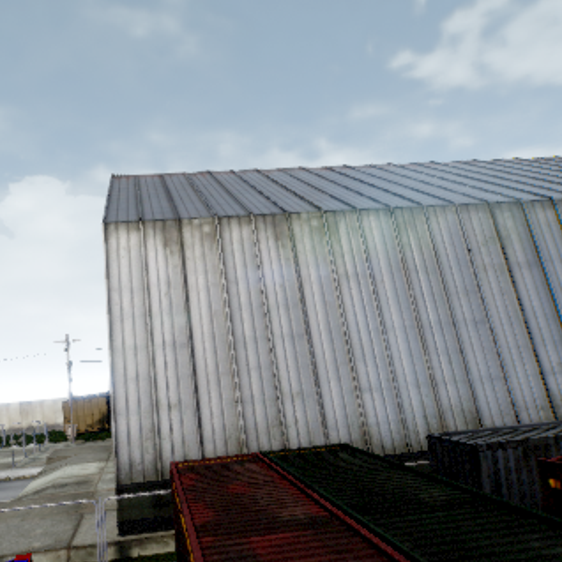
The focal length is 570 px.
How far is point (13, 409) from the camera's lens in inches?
2344

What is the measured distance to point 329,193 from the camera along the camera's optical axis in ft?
87.3

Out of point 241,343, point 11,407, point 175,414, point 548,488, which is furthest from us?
point 11,407

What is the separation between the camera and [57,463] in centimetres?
3491

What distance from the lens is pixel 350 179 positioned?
31.3 metres

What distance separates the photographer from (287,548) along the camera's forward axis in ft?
26.3

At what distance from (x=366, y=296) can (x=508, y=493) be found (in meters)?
8.97

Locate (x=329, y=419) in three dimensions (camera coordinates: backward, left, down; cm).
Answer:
(-2007, -160, 491)

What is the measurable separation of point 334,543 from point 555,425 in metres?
12.9

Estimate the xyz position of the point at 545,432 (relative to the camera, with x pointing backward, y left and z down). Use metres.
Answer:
(-17.16, -7.47, 4.39)

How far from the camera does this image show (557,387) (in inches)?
882

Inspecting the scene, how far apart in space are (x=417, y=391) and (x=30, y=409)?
52.0m

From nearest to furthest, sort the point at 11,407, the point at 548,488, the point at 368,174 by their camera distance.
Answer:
the point at 548,488, the point at 368,174, the point at 11,407

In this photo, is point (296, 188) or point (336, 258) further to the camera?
point (296, 188)

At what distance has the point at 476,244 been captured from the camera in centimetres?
2414

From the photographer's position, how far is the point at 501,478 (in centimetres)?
1521

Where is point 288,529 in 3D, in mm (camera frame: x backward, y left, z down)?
(-8940, -84, 3962)

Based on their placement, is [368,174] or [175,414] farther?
[368,174]

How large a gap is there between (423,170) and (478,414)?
17377 mm

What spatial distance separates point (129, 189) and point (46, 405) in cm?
4168

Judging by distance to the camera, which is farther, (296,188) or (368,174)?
(368,174)

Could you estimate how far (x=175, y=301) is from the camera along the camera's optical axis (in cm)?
2053

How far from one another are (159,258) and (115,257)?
5.43 feet
